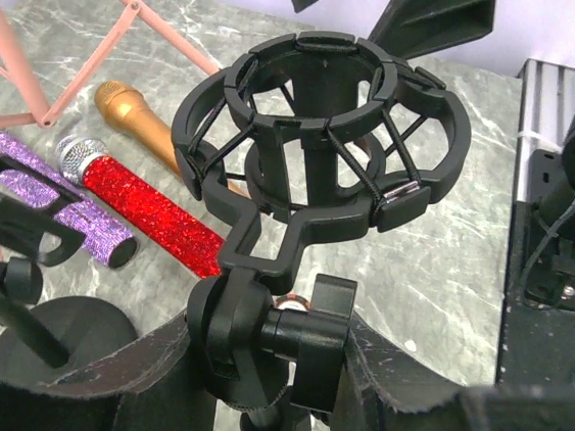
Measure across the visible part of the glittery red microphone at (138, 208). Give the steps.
Actual size ≈ 3.7 cm
Edge pixels: (129, 221), (154, 188)
Size in the image = sqrt((154 - 129)^2 + (221 - 188)^2) = 41 px
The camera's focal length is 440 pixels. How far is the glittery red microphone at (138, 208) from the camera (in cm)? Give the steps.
Distance from the camera = focal length * actual size / size in the image = 440 * 3.7 / 41 = 39.7 cm
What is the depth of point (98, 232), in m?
0.38
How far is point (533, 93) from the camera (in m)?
0.57
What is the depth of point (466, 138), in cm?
14.0
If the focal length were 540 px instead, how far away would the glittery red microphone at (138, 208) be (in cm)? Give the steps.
Distance from the camera = focal length * actual size / size in the image = 540 * 3.7 / 41 = 48.7 cm
